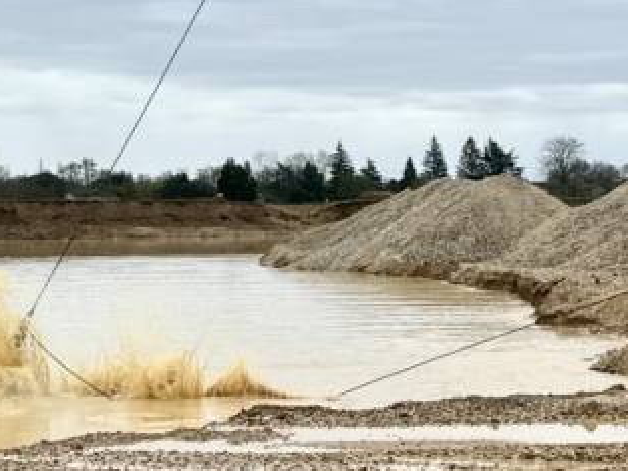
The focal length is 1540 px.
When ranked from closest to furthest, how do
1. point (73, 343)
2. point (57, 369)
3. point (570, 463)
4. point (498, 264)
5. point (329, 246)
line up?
point (570, 463) < point (57, 369) < point (73, 343) < point (498, 264) < point (329, 246)

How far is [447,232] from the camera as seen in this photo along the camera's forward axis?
58.0 m

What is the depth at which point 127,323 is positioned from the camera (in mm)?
32911

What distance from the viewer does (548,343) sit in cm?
2873

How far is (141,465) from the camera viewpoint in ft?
44.5

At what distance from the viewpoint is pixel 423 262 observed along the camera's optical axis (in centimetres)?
5556

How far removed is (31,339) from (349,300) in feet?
62.2

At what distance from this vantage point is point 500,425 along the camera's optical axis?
52.2 feet

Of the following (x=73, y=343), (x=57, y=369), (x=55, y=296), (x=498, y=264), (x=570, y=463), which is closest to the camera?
(x=570, y=463)

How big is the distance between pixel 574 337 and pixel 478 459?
1700 cm

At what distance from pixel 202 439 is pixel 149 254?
57527 millimetres

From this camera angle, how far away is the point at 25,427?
1847 centimetres

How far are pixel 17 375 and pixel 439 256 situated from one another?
35.3 m

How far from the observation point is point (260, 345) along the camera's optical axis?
1122 inches

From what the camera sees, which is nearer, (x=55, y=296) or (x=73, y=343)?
(x=73, y=343)

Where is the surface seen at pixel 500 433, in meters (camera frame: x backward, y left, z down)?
(-15.34, -1.86, 1.97)

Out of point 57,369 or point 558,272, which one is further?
point 558,272

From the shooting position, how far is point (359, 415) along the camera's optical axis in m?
16.9

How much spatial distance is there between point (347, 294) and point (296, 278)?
10277 millimetres

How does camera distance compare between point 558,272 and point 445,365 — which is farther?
point 558,272

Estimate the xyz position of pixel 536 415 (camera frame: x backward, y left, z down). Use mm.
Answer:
(-16409, -2376, 1926)

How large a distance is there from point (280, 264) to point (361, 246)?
14.1ft

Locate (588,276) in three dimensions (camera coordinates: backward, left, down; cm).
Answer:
(-4261, -767, 118)
